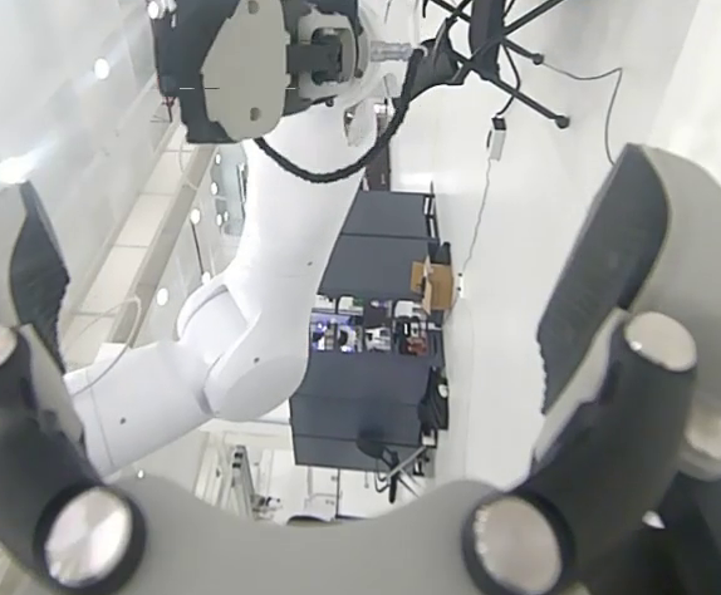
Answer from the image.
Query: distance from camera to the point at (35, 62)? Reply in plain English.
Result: The z-distance from the camera to the point at (35, 62) is 479.0 centimetres.
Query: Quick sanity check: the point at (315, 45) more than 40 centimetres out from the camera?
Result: No.
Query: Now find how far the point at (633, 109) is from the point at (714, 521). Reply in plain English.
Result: The 3D distance between the point at (714, 521) and the point at (633, 109) comes to 201.4 centimetres.
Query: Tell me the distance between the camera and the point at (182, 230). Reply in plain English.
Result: From where the picture was taken, the point at (182, 230) is about 669.4 centimetres away.
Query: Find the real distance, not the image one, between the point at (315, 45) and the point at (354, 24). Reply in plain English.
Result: The distance from the point at (315, 45) to the point at (354, 24) is 5.6 centimetres.
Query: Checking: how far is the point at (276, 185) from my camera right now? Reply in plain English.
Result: The scene depth at the point at (276, 185) is 40.8 centimetres.
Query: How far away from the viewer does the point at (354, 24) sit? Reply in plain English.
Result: The z-distance from the camera to the point at (354, 24) is 26.5 centimetres.
